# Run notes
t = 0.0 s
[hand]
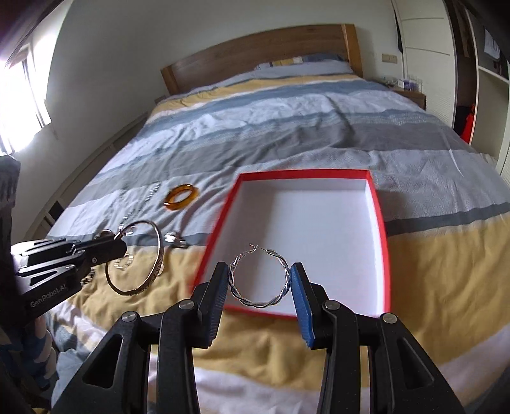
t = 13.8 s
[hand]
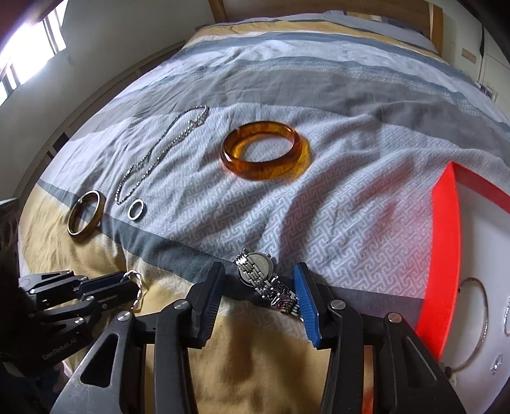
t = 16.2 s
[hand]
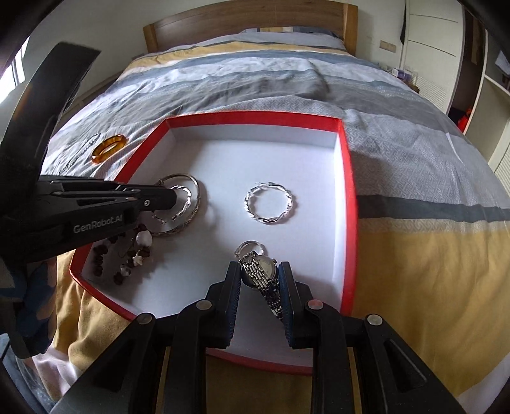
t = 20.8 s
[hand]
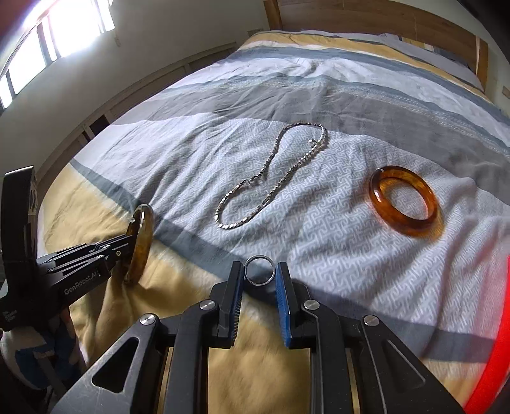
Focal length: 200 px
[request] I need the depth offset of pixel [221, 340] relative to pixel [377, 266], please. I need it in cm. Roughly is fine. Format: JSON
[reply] {"result_cm": -5}
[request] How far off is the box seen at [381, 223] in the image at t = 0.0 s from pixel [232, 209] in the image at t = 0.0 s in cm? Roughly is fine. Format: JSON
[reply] {"result_cm": 21}
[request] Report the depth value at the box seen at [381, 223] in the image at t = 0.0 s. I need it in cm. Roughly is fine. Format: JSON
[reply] {"result_cm": 19}
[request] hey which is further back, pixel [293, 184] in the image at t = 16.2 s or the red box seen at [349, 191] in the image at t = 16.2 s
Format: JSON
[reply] {"result": "pixel [293, 184] in the image at t = 16.2 s"}
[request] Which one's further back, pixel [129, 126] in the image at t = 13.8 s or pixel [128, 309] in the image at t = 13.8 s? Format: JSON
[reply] {"result": "pixel [129, 126] in the image at t = 13.8 s"}
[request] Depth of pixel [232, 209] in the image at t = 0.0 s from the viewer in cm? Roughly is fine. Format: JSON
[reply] {"result_cm": 29}
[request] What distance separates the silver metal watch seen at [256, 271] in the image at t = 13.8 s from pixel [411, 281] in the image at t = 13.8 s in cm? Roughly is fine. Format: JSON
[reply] {"result_cm": 10}
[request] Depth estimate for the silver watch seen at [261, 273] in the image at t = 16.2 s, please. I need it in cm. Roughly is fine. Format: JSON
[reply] {"result_cm": 11}
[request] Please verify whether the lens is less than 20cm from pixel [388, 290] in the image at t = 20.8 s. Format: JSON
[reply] {"result": true}
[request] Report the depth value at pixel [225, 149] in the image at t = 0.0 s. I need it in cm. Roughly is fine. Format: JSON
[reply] {"result_cm": 50}
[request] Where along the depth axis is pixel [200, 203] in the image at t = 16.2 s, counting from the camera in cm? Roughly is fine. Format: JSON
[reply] {"result_cm": 17}
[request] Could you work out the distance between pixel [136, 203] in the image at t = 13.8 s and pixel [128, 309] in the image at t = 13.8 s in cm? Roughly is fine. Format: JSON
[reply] {"result_cm": 10}
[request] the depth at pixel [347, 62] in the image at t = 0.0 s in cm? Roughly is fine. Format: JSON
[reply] {"result_cm": 116}
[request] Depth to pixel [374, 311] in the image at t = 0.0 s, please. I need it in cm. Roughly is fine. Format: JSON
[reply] {"result_cm": 17}
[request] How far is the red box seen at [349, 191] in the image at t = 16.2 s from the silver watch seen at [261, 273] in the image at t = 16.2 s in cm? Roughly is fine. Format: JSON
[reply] {"result_cm": 8}
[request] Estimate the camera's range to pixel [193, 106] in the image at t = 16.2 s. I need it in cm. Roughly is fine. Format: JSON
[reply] {"result_cm": 29}
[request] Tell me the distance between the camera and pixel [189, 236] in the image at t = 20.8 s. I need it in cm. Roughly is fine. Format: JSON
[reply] {"result_cm": 16}
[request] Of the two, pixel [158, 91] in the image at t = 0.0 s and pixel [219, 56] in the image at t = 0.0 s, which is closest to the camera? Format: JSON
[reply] {"result": "pixel [219, 56] in the image at t = 0.0 s"}
